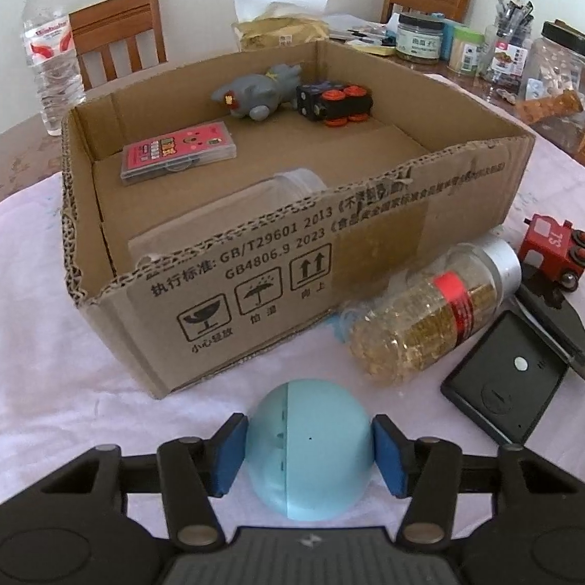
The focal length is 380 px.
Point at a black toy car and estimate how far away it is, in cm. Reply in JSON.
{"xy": [336, 102], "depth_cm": 26.9}
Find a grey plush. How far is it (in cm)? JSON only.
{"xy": [259, 92], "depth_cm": 26.0}
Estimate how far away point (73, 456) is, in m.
0.15
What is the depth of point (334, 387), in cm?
14.7
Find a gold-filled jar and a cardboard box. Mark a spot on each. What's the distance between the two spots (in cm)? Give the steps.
Gold-filled jar: pixel (434, 315), depth ≈ 15.1 cm
Cardboard box: pixel (315, 274), depth ≈ 16.1 cm
Gap in the image plane ≈ 5.1 cm
Depth gap = 16.1 − 15.1 = 1.0 cm
Total distance = √(gap in the image plane² + depth gap²) = √(5.1² + 1.0²) = 5.2 cm
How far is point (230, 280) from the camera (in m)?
0.13
